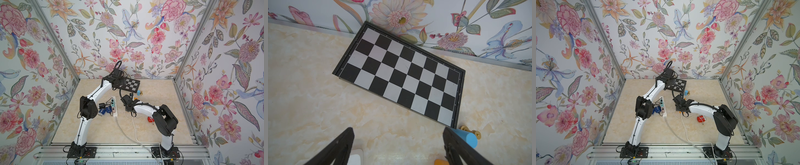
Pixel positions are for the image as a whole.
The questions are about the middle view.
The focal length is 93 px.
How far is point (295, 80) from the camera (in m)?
0.225
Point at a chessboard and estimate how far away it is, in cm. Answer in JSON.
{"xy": [404, 74], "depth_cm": 23.6}
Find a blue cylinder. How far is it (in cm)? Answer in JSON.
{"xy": [470, 139], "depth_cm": 20.6}
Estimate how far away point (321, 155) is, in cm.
6.2
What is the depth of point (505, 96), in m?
0.323
